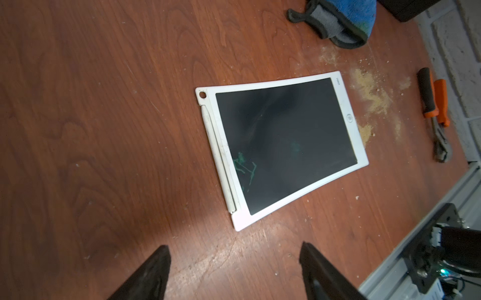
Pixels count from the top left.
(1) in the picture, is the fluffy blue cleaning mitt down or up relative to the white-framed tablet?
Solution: up
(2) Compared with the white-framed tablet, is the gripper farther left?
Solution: yes
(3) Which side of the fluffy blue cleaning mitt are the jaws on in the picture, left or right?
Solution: left
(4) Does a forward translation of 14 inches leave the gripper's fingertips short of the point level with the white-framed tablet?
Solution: no
